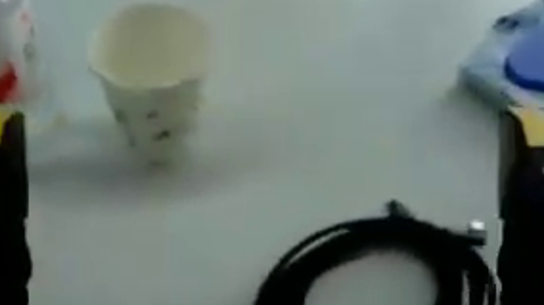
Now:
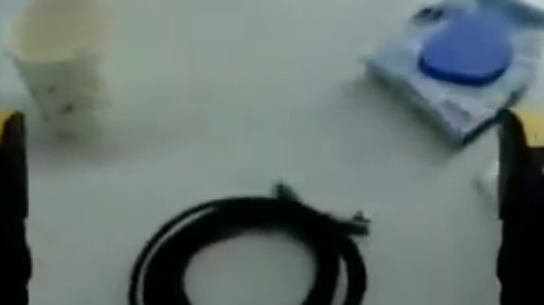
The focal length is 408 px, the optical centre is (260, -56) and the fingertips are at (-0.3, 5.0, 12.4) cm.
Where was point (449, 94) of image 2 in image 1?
[540, 102]
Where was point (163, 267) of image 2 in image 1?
[284, 296]
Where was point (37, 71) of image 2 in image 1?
[134, 96]
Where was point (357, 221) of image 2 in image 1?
[472, 233]
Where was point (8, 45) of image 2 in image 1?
[94, 63]
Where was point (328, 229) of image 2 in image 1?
[449, 243]
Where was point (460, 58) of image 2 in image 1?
[542, 66]
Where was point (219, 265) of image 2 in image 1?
[338, 290]
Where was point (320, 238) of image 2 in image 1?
[438, 255]
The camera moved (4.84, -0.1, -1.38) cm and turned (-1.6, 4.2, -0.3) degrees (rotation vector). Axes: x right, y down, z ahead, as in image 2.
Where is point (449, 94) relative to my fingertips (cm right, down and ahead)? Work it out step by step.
Match in image 1: (540, 102)
Lens distortion: too large to triangulate
Depth by eye ≈ 27.1 cm
Right of the camera ≈ 14.4 cm
Down from the camera ≈ 11.4 cm
Offset = (right, down, depth) − fingertips = (14.4, 11.4, 27.1) − (-0.3, 5.0, 12.4) = (14.7, 6.4, 14.7) cm
Between the fingers? no
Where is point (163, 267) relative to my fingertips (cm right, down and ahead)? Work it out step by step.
Match in image 1: (284, 296)
Lens distortion: too large to triangulate
Depth by eye ≈ 15.4 cm
Right of the camera ≈ -4.9 cm
Down from the camera ≈ 16.3 cm
Offset = (right, down, depth) − fingertips = (-4.9, 16.3, 15.4) − (-0.3, 5.0, 12.4) = (-4.6, 11.3, 3.0) cm
Between the fingers? no
